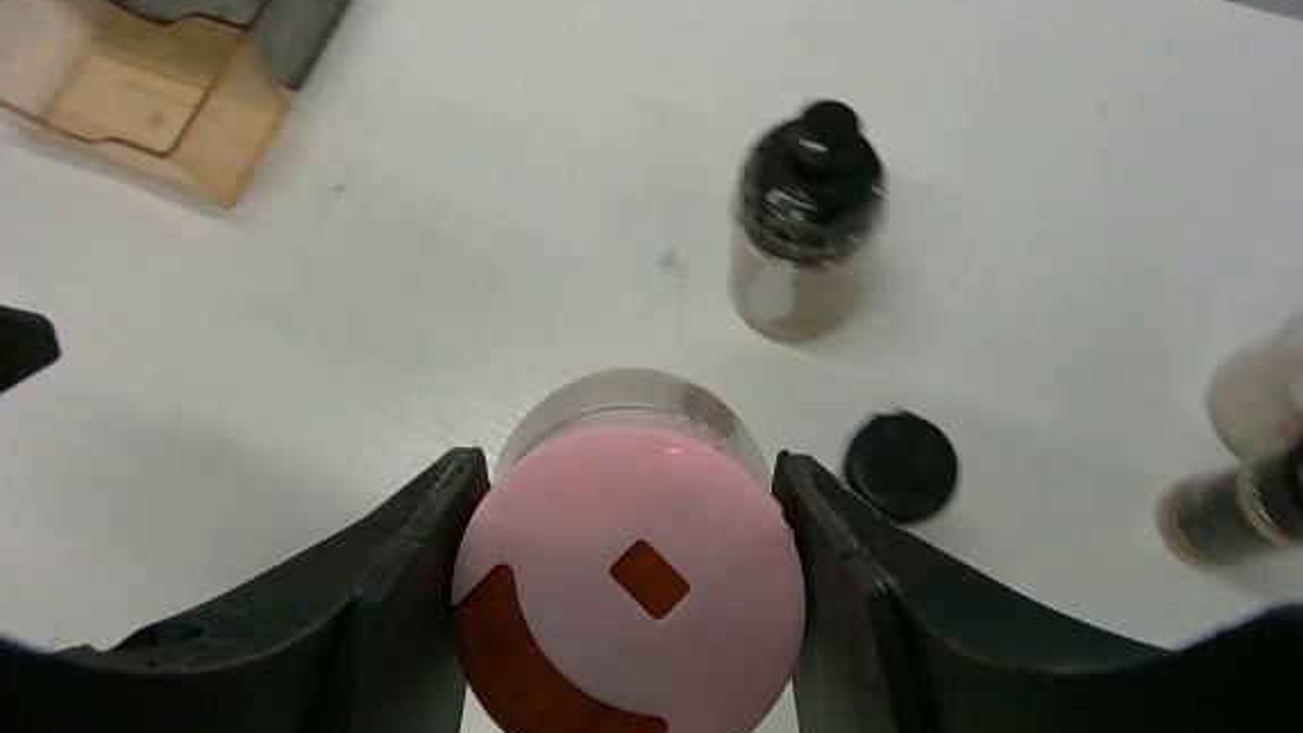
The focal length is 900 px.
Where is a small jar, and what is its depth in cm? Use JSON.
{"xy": [809, 194], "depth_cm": 34.3}
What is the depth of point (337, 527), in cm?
43.5
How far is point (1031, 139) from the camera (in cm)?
46.6
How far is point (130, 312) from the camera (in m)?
0.485
